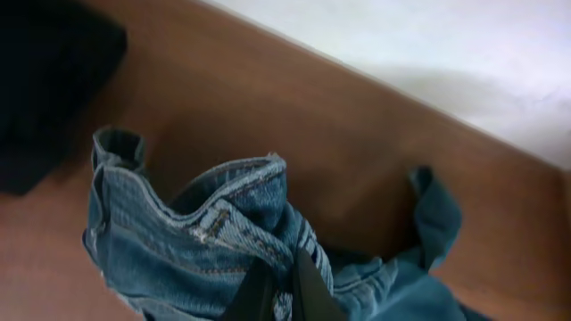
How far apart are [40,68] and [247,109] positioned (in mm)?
301

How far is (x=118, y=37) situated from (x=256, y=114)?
9.76 inches

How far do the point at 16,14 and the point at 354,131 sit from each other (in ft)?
1.856

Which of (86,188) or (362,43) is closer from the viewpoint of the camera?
(86,188)

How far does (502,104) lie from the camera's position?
27.30 inches

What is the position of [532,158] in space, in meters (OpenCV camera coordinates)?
(0.742, -0.009, 0.866)

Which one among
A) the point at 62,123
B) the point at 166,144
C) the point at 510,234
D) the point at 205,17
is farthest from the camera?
the point at 510,234

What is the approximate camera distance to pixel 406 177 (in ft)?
2.147

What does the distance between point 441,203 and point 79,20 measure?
71.3 centimetres

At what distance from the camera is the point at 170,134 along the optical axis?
0.481 m

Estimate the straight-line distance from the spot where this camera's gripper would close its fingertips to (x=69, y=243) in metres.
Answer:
0.428

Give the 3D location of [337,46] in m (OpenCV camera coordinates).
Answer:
(0.109, -0.244, 0.617)

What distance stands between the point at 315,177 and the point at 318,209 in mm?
60

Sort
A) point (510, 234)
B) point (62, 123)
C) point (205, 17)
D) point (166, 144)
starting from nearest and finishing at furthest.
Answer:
point (62, 123)
point (166, 144)
point (205, 17)
point (510, 234)

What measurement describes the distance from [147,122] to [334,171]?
0.352 meters

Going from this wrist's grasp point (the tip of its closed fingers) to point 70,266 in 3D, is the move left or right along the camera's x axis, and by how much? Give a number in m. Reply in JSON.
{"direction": "left", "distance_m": 0.292}

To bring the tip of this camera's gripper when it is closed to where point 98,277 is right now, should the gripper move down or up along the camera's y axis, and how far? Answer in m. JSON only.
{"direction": "down", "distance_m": 0.128}

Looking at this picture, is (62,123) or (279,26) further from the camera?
(279,26)

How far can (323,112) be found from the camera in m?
0.612

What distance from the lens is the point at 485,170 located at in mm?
768

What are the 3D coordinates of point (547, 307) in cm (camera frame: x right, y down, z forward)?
(66.1, 37.1, 72.9)

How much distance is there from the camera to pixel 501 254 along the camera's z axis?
0.713 m

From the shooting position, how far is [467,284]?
2.118ft

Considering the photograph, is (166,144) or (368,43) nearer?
(166,144)

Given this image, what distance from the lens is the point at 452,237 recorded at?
0.604m

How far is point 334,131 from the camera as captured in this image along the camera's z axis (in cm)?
61.0

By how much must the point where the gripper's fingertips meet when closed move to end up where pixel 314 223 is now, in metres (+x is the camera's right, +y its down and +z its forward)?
(0.053, 0.082, 0.445)
